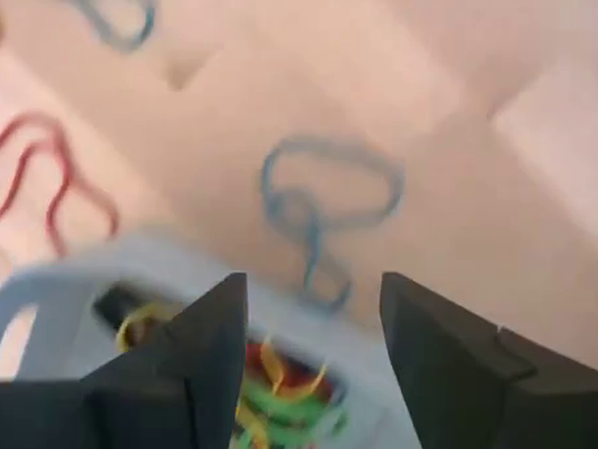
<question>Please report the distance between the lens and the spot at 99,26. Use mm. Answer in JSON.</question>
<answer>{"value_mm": 198}</answer>
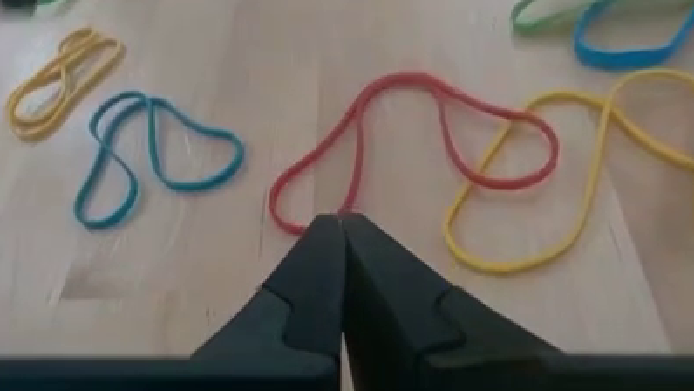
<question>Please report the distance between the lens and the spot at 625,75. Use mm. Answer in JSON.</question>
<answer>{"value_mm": 199}</answer>
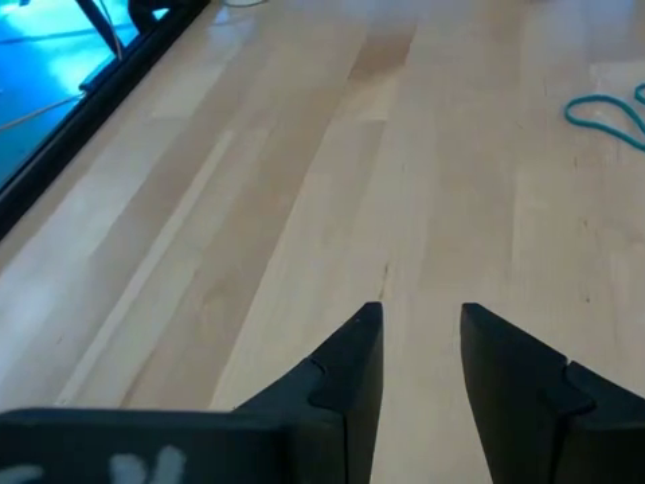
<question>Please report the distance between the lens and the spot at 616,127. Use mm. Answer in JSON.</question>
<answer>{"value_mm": 254}</answer>
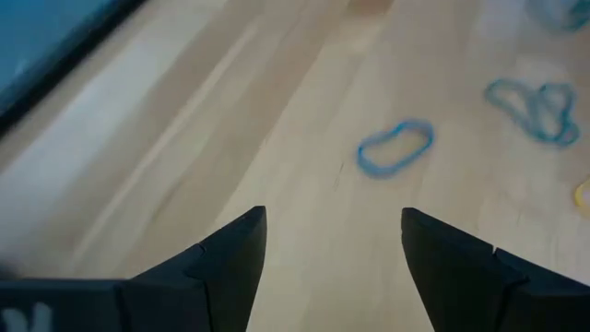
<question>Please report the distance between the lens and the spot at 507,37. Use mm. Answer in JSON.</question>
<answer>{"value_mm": 317}</answer>
